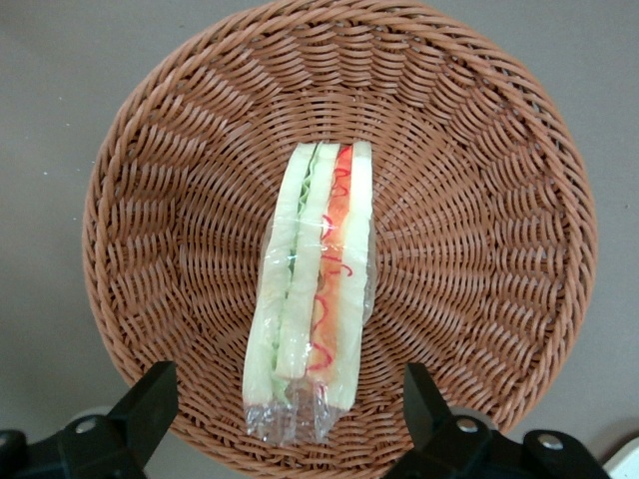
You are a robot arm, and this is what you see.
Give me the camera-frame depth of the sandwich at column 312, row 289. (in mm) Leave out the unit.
175
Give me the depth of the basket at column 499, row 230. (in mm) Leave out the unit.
255
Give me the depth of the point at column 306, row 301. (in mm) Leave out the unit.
171
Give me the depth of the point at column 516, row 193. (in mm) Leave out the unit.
233
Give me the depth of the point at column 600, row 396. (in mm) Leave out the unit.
290
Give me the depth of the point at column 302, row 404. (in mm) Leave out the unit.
156
